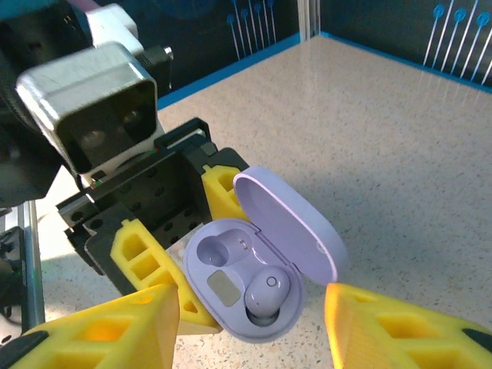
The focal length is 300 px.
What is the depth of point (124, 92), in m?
0.113
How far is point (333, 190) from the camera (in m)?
0.403
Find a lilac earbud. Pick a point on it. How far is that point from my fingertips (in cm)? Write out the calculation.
Where the fingertips would meet: pixel (251, 299), depth ≈ 9.3 cm
Lilac earbud: pixel (267, 291), depth ≈ 12.0 cm
Forward = object depth - fingertip depth = 12.0 - 9.3 = 2.7 cm
Right of the fingertips ≈ 0.7 cm
Down from the fingertips ≈ 0.7 cm
Total distance = √(forward² + right² + down²) = √(2.7² + 0.7² + 0.7²) = 2.9 cm
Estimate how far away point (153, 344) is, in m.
0.071
